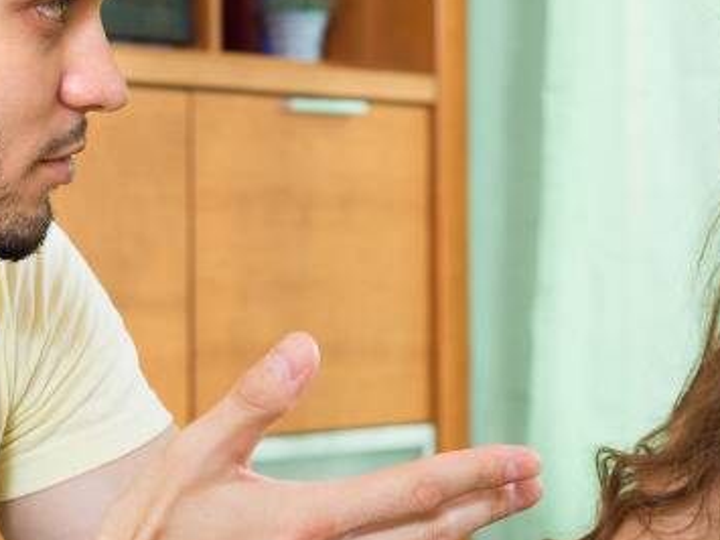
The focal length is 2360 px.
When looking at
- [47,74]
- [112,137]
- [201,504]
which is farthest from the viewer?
[112,137]

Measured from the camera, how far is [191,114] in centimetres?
351

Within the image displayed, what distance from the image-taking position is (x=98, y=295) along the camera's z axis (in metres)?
1.80

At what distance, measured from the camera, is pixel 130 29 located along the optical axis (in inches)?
138

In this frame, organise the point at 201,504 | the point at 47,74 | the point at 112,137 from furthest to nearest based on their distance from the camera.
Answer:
the point at 112,137 > the point at 47,74 > the point at 201,504

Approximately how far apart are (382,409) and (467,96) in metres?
0.57

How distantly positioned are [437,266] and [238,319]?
490mm

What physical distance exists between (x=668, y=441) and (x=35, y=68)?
0.61m

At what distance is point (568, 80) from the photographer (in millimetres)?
3879

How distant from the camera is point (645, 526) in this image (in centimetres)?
179

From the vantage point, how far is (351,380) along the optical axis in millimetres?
3776

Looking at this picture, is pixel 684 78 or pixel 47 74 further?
pixel 684 78

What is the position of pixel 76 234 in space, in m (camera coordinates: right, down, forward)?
(-0.40, -0.05, 3.31)

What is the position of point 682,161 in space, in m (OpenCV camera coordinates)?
(0.52, -0.17, 3.76)

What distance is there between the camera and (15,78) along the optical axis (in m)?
1.53

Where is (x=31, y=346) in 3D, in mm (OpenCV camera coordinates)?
(-237, 55, 1711)

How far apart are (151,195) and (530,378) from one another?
81 centimetres

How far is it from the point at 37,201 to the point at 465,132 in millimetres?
2474

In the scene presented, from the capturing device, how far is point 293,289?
3.68m

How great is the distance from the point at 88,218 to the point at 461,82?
90 cm

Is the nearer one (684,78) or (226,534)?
(226,534)

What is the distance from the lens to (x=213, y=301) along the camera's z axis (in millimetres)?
3550
